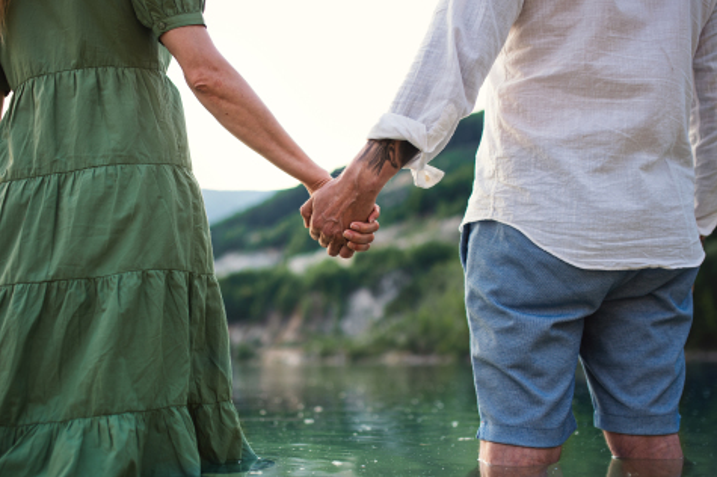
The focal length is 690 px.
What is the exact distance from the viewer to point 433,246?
30.8m

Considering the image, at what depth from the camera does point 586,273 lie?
1104 millimetres

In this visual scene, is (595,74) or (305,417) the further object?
(305,417)

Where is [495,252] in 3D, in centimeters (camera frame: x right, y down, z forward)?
(22, 2, 113)

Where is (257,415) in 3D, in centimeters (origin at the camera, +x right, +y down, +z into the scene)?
(-42, 73, 284)

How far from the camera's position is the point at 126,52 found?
4.08 feet

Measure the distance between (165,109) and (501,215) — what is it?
0.65 meters

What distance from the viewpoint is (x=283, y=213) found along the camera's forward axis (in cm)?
4910

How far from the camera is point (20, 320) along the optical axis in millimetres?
1125

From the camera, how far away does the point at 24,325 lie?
112 centimetres

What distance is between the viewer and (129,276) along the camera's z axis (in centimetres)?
114

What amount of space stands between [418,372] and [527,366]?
855 cm

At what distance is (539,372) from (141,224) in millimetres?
698

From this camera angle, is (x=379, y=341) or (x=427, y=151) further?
(x=379, y=341)

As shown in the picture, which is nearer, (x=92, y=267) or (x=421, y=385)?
(x=92, y=267)

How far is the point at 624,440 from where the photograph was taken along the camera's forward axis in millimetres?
1227

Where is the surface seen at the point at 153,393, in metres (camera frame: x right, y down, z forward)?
(-0.33, 0.25, 1.11)

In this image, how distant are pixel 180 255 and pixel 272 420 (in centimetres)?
157

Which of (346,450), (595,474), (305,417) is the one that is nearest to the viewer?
(595,474)

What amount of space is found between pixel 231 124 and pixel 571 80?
59cm

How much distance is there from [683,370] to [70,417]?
41.0 inches

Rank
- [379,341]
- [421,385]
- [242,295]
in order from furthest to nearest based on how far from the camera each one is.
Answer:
1. [242,295]
2. [379,341]
3. [421,385]

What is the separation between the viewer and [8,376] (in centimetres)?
110
